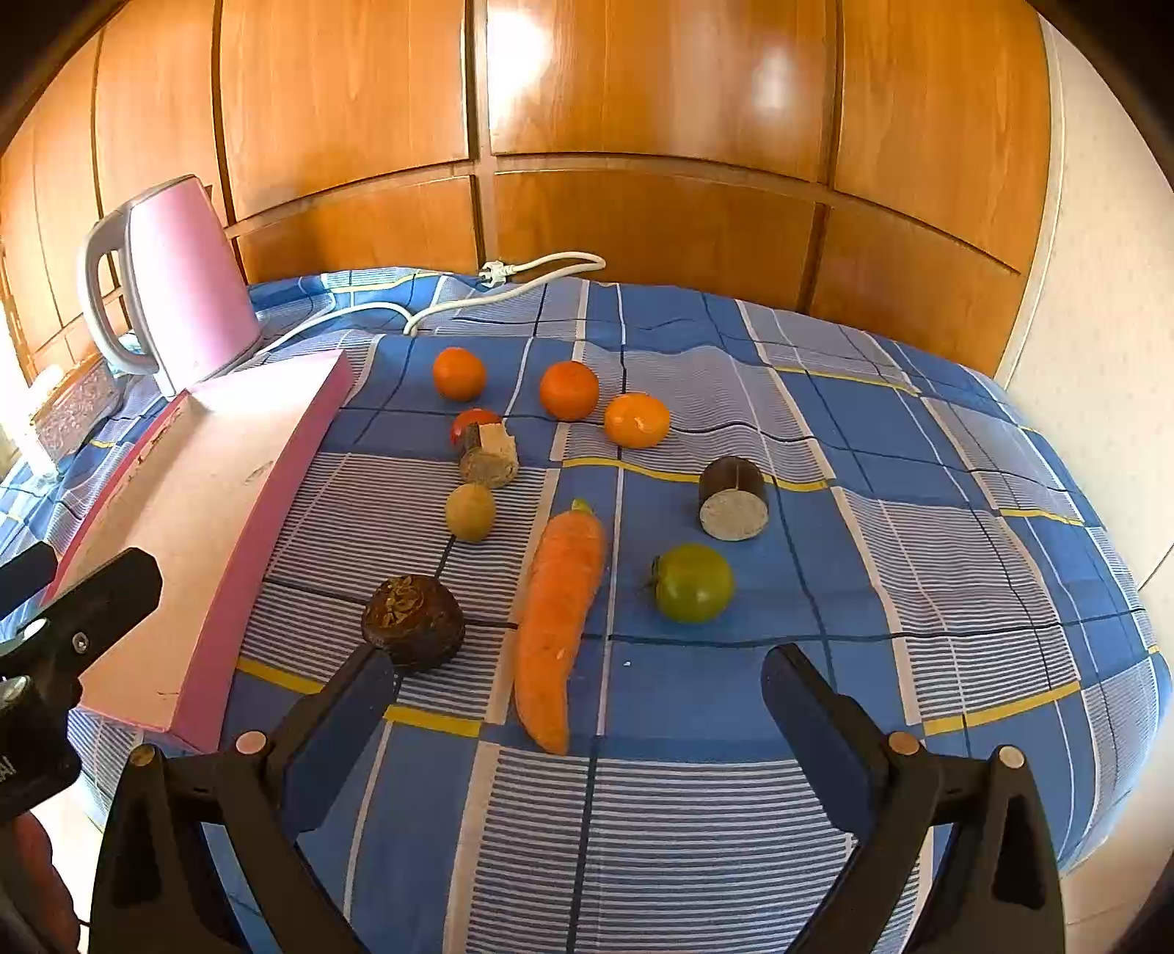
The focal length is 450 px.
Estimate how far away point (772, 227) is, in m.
0.40
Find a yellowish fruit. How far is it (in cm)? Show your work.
Location: (469, 511)
Edges: (470, 483), (470, 543)
Apparent span = 543 - 483 = 60 px
Actual span ≈ 2.8 cm
Distance from the camera = focal length · actual span / apparent span = 450 · 2.8 / 60 = 21.0 cm
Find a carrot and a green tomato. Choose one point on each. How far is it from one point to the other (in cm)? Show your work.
Carrot: at (557, 624), depth ≈ 16.0 cm
Green tomato: at (694, 583), depth ≈ 17.0 cm
Difference in the image plane ≈ 5.4 cm
Depth difference = 17.0 - 16.0 = 1.0 cm
Total distance = √(difference in the image plane² + depth difference²) = √(5.4² + 1.0²) = 5.5 cm
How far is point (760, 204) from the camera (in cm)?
38.6
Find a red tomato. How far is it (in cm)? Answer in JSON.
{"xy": [469, 424], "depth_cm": 23.6}
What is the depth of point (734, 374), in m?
0.33
